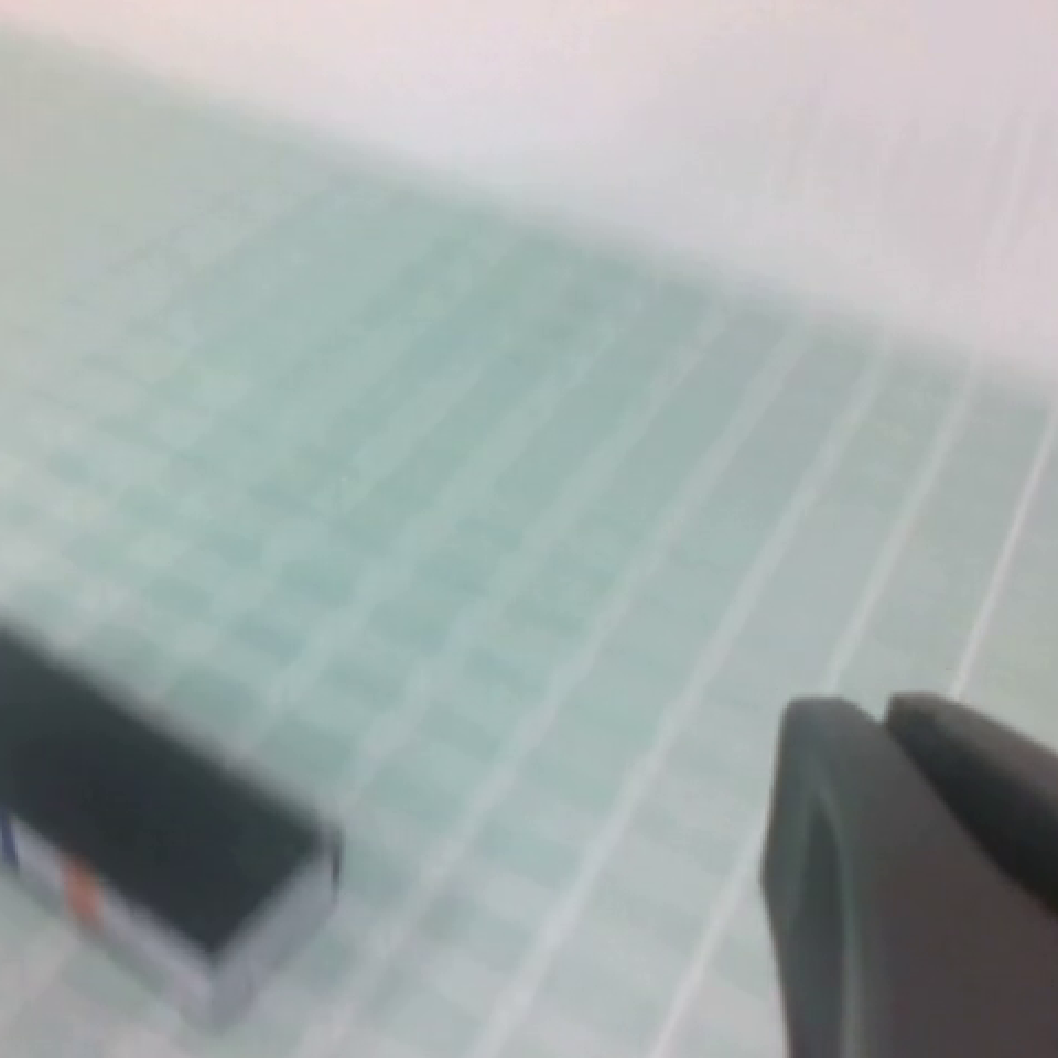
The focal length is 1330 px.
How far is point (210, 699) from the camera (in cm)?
59.0
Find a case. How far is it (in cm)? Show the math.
Location: (95, 821)
Endpoints: (34, 899), (165, 727)
Size in pixels = sqrt((165 - 34)**2 + (899 - 727)**2) = 216 px
Physical size ~ 7.8 cm
Distance = focal length * physical size / size in pixels = 1330 * 7.8 / 216 = 48.0 cm
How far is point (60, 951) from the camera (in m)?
0.491
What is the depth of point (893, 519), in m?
0.714
